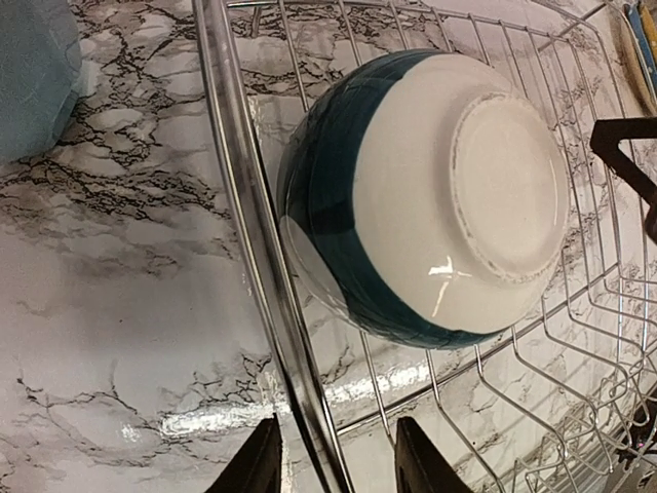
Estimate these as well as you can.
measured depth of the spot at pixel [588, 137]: 252 millimeters.
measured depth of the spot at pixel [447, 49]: 188 millimeters.
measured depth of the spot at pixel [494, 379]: 210 millimeters.
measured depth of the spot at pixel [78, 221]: 123 millimeters.
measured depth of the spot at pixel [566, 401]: 250 millimeters.
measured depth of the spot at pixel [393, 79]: 86 millimeters.
